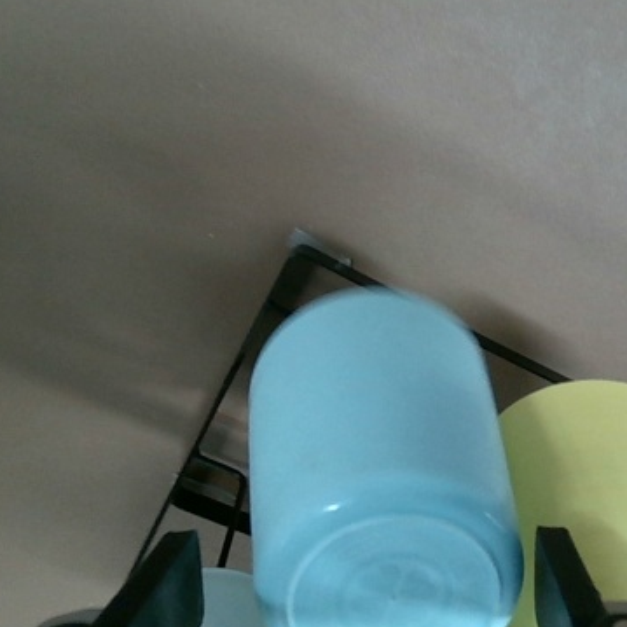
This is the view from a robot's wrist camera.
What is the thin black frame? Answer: It is a wire rack.
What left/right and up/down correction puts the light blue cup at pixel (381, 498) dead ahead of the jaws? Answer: Right by 0.2 inches; up by 0.8 inches
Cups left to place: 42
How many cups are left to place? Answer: 42 cups
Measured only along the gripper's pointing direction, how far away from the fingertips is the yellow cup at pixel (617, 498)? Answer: 0.5 inches
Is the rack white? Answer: No, it's black.
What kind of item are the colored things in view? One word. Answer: Cups
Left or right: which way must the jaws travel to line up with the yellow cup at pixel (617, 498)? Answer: Right
